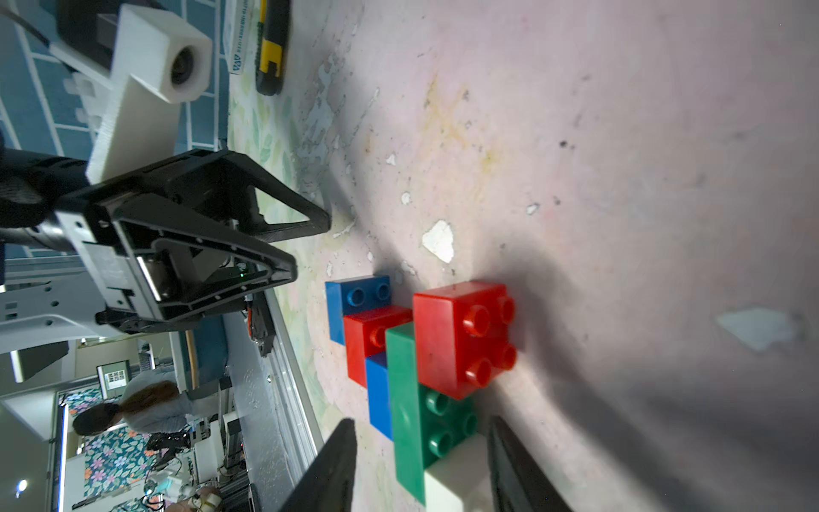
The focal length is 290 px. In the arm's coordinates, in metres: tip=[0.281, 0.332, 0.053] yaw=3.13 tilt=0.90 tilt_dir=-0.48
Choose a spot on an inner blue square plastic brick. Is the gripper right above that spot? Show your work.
Inner blue square plastic brick: pixel (379, 398)
Where the gripper would land: (443, 408)
Offset right in the image ≈ -0.035 m
Offset up in the image ≈ -0.010 m, ignoring height (the point only appears above the landing spot because of the viewpoint)
Image right, in the arm's axes = (cos(yaw), sin(yaw)) = (cos(3.13), sin(3.13)) = (-1.000, 0.012)
Image up, in the arm's axes = (-sin(yaw), cos(yaw)) = (-0.012, -1.000)
Move = offset right * image right + offset up * image up = -0.035 * (-1.000, 0.012) + (-0.010) * (-0.012, -1.000) = (0.035, 0.010) m
New position = tip + move = (0.281, 0.332) + (0.035, 0.010) = (0.316, 0.342) m
Distance to move = sqrt(0.035^2 + 0.010^2) = 0.036 m
Lined up (within 0.02 m)? 0.036 >= 0.02, so no
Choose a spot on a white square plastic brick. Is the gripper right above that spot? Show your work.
White square plastic brick: pixel (457, 484)
Where the gripper would land: (443, 408)
Offset right in the image ≈ 0.008 m
Offset up in the image ≈ -0.021 m
Image right, in the arm's axes = (cos(yaw), sin(yaw)) = (cos(3.13), sin(3.13)) = (-1.000, 0.012)
Image up, in the arm's axes = (-sin(yaw), cos(yaw)) = (-0.012, -1.000)
Move = offset right * image right + offset up * image up = 0.008 * (-1.000, 0.012) + (-0.021) * (-0.012, -1.000) = (-0.008, 0.021) m
New position = tip + move = (0.281, 0.332) + (-0.008, 0.021) = (0.273, 0.353) m
Distance to move = sqrt((-0.008)^2 + 0.021^2) = 0.022 m
Lined up (within 0.02 m)? 0.022 >= 0.02, so no
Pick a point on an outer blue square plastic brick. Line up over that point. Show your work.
Outer blue square plastic brick: pixel (355, 295)
Where the gripper would land: (443, 408)
Offset right in the image ≈ -0.066 m
Offset up in the image ≈ 0.027 m
Image right, in the arm's axes = (cos(yaw), sin(yaw)) = (cos(3.13), sin(3.13)) = (-1.000, 0.012)
Image up, in the arm's axes = (-sin(yaw), cos(yaw)) = (-0.012, -1.000)
Move = offset right * image right + offset up * image up = -0.066 * (-1.000, 0.012) + 0.027 * (-0.012, -1.000) = (0.066, -0.028) m
New position = tip + move = (0.281, 0.332) + (0.066, -0.028) = (0.347, 0.304) m
Distance to move = sqrt(0.066^2 + (-0.028)^2) = 0.072 m
Lined up before moving (within 0.02 m)? 0.072 >= 0.02, so no
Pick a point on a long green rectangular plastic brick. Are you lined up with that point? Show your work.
Long green rectangular plastic brick: pixel (403, 390)
Where the gripper would land: (443, 408)
Offset right in the image ≈ -0.015 m
Offset up in the image ≈ 0.003 m
Image right, in the arm's axes = (cos(yaw), sin(yaw)) = (cos(3.13), sin(3.13)) = (-1.000, 0.012)
Image up, in the arm's axes = (-sin(yaw), cos(yaw)) = (-0.012, -1.000)
Move = offset right * image right + offset up * image up = -0.015 * (-1.000, 0.012) + 0.003 * (-0.012, -1.000) = (0.015, -0.003) m
New position = tip + move = (0.281, 0.332) + (0.015, -0.003) = (0.296, 0.329) m
Distance to move = sqrt(0.015^2 + (-0.003)^2) = 0.015 m
Lined up (within 0.02 m)? 0.015 < 0.02, so yes
